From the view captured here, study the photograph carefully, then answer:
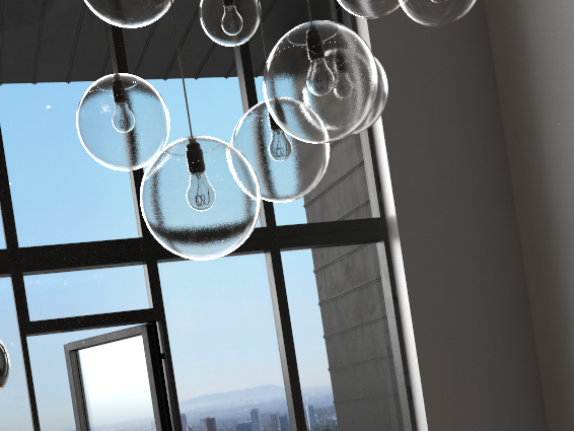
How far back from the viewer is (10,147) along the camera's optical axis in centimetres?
583

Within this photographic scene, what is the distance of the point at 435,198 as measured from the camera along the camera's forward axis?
6447 mm

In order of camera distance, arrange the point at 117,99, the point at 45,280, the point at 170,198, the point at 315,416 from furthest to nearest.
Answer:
the point at 315,416 > the point at 45,280 > the point at 117,99 > the point at 170,198

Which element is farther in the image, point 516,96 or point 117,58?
point 516,96

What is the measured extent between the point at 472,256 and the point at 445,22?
451 centimetres

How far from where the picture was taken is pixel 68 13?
6.18 m

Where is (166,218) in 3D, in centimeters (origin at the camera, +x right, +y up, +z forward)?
(-23, -1, 171)

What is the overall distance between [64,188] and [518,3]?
333 cm

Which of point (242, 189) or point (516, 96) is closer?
point (242, 189)

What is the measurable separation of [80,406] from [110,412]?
0.28 meters

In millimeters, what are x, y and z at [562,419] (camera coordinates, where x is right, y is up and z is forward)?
(1942, -1413, 6153)

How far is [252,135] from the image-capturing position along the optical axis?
2.12 metres

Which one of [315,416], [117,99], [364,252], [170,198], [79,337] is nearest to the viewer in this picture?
[170,198]

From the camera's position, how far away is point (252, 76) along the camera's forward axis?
639 centimetres

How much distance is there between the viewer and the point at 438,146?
6.55 metres

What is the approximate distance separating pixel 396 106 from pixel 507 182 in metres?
0.99

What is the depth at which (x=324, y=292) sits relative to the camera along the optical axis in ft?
20.6

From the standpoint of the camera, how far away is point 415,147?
6.49m

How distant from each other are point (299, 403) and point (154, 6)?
13.7 feet

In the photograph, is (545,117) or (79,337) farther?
(79,337)

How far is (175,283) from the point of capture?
5.95 metres

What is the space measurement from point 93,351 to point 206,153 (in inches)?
184

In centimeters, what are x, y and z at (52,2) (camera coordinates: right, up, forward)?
(-153, 135, 616)
